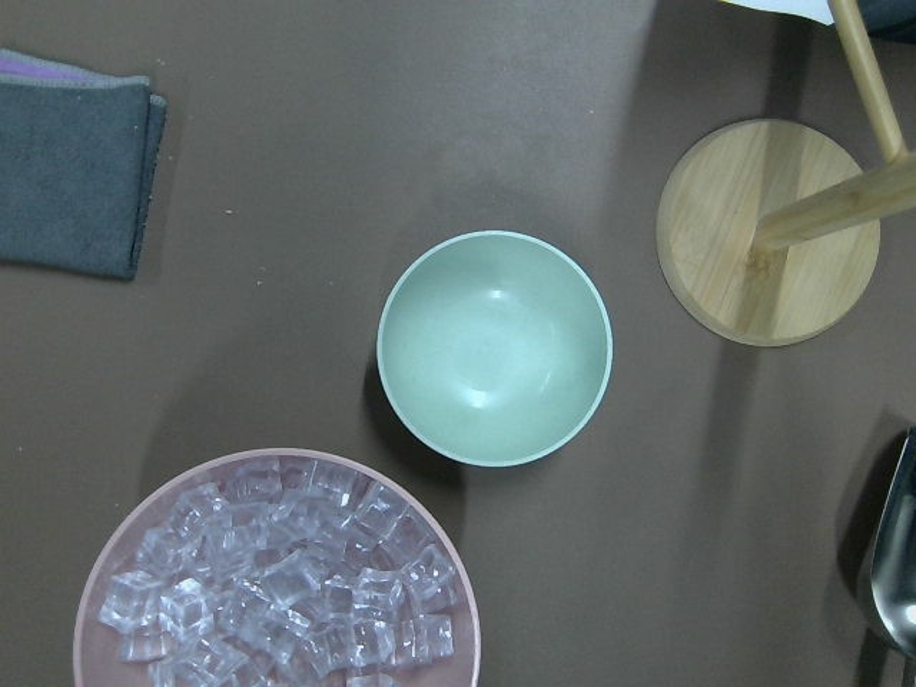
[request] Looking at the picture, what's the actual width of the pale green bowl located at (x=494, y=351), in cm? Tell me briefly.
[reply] 13.4 centimeters wide.
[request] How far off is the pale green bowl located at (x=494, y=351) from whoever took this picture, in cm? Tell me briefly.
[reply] Roughly 42.3 centimeters.
